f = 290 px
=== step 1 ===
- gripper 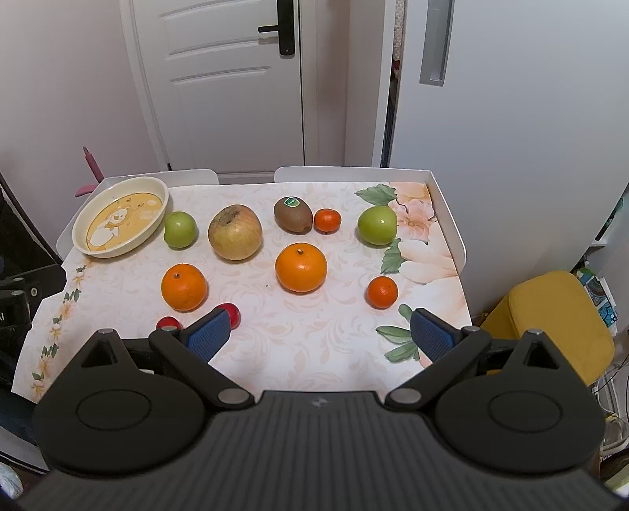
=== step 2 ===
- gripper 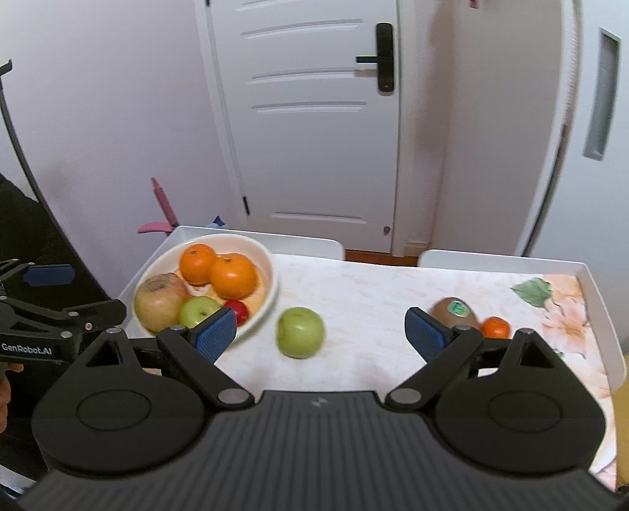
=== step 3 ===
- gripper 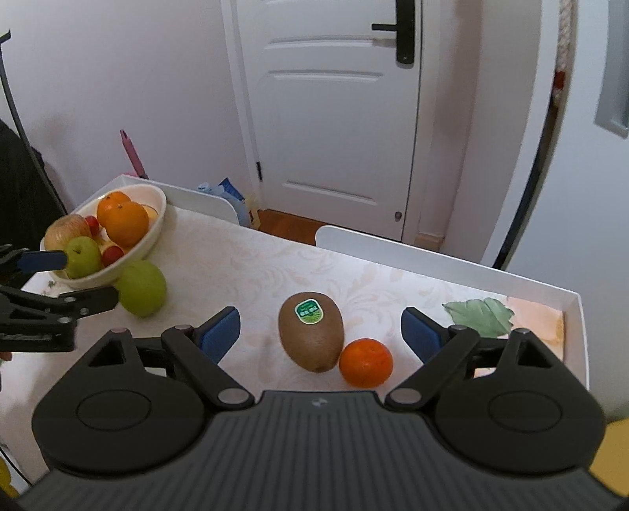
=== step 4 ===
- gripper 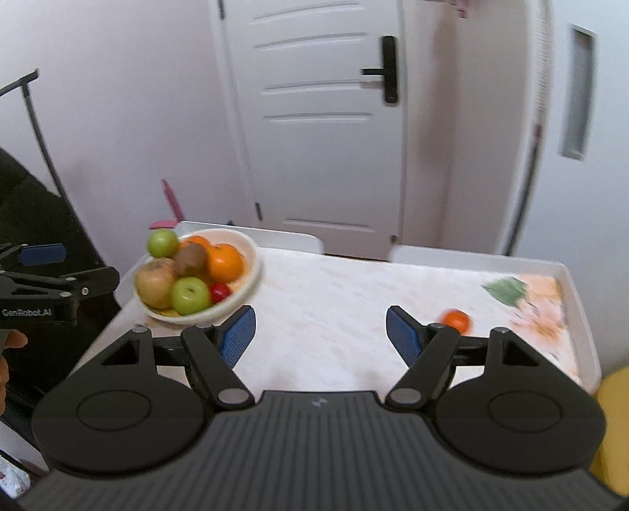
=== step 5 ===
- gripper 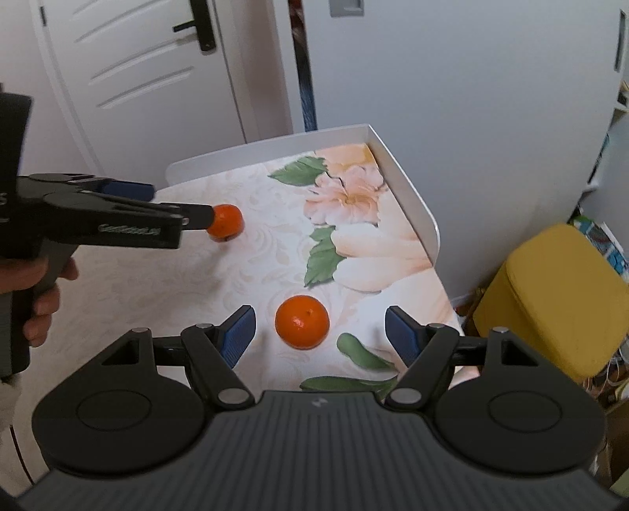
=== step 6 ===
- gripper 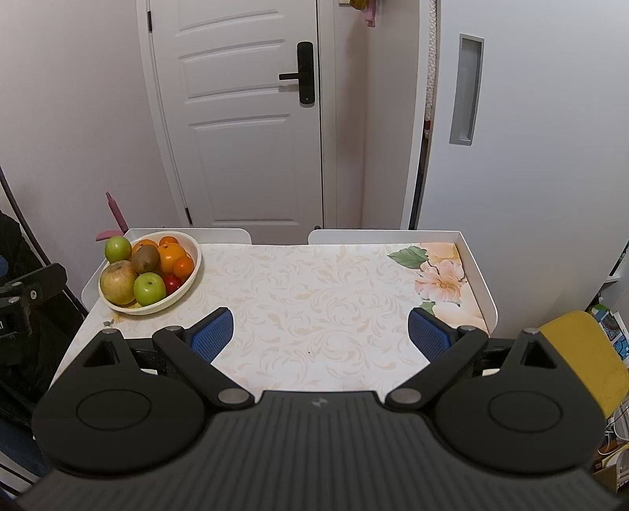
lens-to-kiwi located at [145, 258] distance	38.7 centimetres
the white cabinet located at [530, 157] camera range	46.2 centimetres
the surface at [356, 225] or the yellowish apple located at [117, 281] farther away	The surface at [356, 225]
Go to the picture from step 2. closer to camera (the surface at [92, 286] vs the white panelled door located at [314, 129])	The surface at [92, 286]
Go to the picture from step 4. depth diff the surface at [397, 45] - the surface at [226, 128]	-41.0 centimetres
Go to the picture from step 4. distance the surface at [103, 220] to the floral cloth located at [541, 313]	109.2 centimetres
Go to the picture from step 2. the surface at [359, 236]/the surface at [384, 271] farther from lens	The surface at [359, 236]
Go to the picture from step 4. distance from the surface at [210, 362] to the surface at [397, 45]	118.3 centimetres
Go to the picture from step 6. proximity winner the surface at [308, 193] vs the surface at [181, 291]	The surface at [181, 291]
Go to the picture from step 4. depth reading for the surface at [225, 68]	113.0 centimetres
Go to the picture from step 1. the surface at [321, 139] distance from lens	136.1 centimetres
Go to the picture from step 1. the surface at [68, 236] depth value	38.9 centimetres
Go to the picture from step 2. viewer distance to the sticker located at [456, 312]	28.3 centimetres
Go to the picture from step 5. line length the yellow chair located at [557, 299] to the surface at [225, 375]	77.5 centimetres
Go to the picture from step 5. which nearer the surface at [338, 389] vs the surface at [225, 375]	The surface at [225, 375]
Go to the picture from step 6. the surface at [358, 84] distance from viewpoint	109.3 centimetres
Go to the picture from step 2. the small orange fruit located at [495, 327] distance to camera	26.9 centimetres
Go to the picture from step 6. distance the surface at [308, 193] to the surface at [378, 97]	71.2 centimetres
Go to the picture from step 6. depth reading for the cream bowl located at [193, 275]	42.5 centimetres
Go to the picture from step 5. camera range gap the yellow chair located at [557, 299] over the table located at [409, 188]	27.3 centimetres
